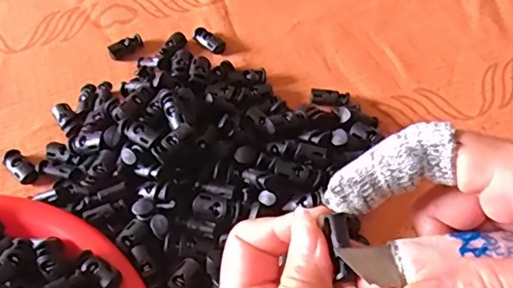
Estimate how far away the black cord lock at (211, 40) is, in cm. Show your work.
Edges: (194, 31), (224, 50)
True size ≈ 2.8 cm
Apparent size = sqrt((224 - 194)^2 + (50 - 31)^2) = 36 px
Focal length ≈ 510 px
Depth = focal length * true size / apparent size = 510 * 2.8 / 36 = 39.7 cm
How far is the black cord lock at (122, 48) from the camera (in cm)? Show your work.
Edges: (109, 55), (142, 39)
True size ≈ 2.8 cm
Apparent size = sqrt((142 - 109)^2 + (55 - 39)^2) = 37 px
Depth = focal length * true size / apparent size = 510 * 2.8 / 37 = 38.6 cm
